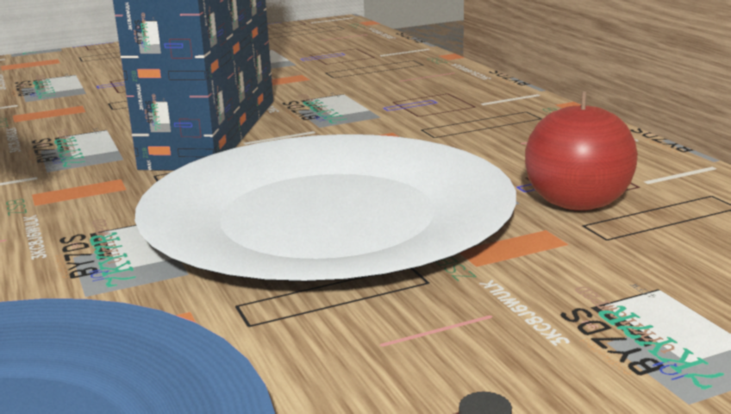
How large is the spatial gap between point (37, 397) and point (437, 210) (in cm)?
25.1

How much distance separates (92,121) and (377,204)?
0.315 metres

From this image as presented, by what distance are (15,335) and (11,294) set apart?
6.7 centimetres

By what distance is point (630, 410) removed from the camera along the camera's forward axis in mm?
349

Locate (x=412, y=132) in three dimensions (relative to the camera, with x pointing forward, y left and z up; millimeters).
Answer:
(682, -36, 57)

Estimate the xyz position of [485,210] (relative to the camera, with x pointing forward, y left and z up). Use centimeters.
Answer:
(50.5, -6.8, -0.2)

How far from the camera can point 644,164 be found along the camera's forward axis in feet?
1.969

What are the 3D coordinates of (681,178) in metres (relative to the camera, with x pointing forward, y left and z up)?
(0.573, -0.203, 0.018)

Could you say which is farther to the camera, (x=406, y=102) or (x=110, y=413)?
(x=406, y=102)

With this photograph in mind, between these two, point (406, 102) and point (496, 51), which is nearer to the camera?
point (406, 102)

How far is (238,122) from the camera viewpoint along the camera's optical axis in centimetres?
66.7

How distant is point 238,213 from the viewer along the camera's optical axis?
0.537 metres

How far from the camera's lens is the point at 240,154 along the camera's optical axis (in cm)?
60.4

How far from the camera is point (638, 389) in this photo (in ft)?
1.188

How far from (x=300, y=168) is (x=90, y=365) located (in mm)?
247

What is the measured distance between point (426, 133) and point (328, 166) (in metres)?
0.111

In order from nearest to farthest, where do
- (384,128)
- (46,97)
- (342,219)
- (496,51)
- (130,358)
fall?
(130,358), (342,219), (384,128), (46,97), (496,51)

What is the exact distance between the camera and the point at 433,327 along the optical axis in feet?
1.356

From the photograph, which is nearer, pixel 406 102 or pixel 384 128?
pixel 384 128

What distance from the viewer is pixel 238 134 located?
2.190 feet

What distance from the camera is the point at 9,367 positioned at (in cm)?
38.4

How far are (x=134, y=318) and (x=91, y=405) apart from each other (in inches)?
2.14

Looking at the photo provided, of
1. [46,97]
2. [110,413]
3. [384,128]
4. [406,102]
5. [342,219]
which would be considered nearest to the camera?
[110,413]
